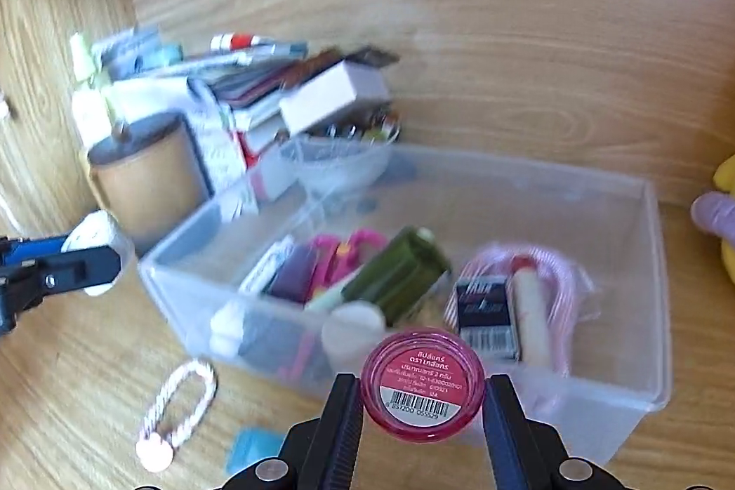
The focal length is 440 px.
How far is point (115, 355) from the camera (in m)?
0.26
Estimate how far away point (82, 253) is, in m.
0.15
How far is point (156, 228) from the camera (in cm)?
30.8
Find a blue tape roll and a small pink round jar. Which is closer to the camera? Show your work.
Blue tape roll: pixel (251, 448), depth ~ 16.7 cm
Small pink round jar: pixel (423, 393), depth ~ 11.9 cm
Comparison: 11.9 < 16.7
Closer to the camera: small pink round jar
